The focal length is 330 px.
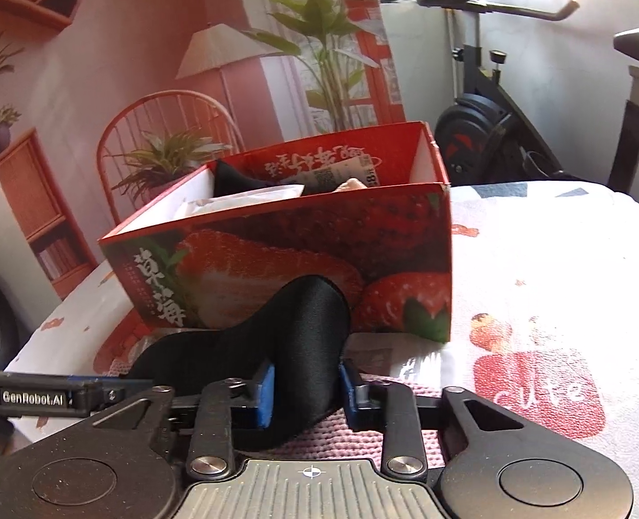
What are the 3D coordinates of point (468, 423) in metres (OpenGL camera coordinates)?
(0.036, -0.038, -0.067)

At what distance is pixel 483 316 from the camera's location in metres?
0.255

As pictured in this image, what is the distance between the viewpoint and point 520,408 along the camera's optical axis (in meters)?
0.173

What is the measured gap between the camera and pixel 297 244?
220mm

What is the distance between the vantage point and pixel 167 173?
84.0 centimetres

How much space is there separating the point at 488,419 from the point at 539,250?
31.8 centimetres

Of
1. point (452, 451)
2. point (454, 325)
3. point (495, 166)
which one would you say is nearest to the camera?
point (452, 451)

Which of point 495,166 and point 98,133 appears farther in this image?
point 495,166

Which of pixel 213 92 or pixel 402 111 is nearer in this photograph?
pixel 213 92

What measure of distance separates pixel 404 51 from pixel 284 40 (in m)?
0.641

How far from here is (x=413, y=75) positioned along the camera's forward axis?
1.206m

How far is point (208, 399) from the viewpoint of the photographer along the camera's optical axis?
82 mm

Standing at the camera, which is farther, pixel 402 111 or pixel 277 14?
pixel 402 111

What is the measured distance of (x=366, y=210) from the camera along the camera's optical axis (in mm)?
195

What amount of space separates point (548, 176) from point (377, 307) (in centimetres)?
61.8

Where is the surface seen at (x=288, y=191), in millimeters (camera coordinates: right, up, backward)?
(-30, 66, -317)

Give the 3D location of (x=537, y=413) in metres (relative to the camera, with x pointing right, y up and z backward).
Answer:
(0.144, -0.095, -0.165)

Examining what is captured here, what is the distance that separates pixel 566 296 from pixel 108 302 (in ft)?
1.973

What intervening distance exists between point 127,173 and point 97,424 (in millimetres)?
923

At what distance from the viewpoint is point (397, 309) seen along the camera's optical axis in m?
0.229

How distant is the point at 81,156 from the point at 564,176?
3.967 feet

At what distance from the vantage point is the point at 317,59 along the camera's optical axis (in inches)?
32.10

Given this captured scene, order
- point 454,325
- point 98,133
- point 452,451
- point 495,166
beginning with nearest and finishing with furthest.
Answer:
point 452,451
point 454,325
point 98,133
point 495,166
